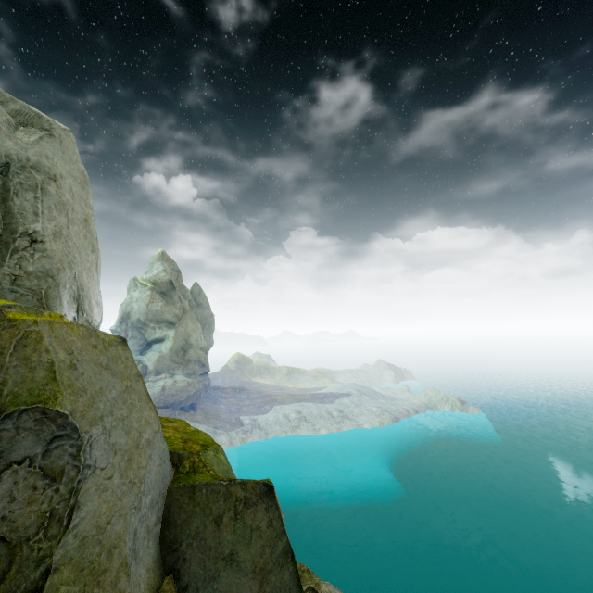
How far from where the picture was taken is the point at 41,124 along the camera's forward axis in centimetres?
1152

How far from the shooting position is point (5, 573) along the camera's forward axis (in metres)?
4.93

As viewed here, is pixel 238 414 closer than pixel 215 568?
No

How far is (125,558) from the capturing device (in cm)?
612

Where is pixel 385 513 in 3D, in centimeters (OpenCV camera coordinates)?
(1039, 2524, 3444)

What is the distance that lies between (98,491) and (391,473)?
1621 inches

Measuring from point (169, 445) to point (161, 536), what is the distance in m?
2.73

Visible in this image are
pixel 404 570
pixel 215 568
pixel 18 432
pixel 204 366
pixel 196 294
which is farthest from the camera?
pixel 196 294

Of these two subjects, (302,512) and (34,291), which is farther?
(302,512)

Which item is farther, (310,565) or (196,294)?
(196,294)

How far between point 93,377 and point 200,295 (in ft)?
213

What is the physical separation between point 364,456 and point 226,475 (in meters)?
36.3

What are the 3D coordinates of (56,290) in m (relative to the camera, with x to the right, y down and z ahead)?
(-8.01, -0.20, 9.88)

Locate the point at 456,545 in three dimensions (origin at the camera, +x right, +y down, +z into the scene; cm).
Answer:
(1872, 2913, 3472)

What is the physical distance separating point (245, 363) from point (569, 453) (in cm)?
7300

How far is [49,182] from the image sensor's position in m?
10.4

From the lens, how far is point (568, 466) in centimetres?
5481

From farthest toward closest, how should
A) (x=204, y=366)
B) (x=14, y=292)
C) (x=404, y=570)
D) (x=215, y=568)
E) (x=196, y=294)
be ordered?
(x=196, y=294) → (x=204, y=366) → (x=404, y=570) → (x=14, y=292) → (x=215, y=568)

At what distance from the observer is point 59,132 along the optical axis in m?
12.0

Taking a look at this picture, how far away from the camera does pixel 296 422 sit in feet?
159

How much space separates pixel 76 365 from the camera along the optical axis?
691 centimetres

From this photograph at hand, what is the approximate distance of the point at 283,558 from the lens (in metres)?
8.91

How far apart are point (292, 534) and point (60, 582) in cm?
3529
